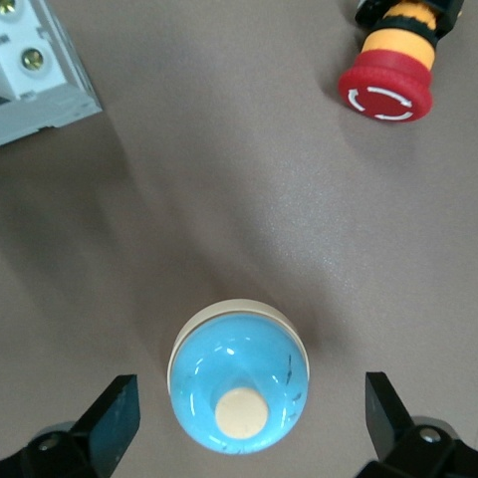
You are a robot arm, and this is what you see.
1. How far is the bell at (239, 391) from the end effector fingertips? Round it.
About 2 cm.
2. How far should the fingers shift up or down, in the wrist frame, to be in line with the red-and-yellow stop button at (390, 86)? Round it.
12 cm up.
3. Across and up/down, how far is the white circuit breaker at (15, 80) from where the TCP is pointing? Round it.
7 cm left and 11 cm up.
4. Would lining up on the red-and-yellow stop button at (390, 86) mean heading right?
Yes.
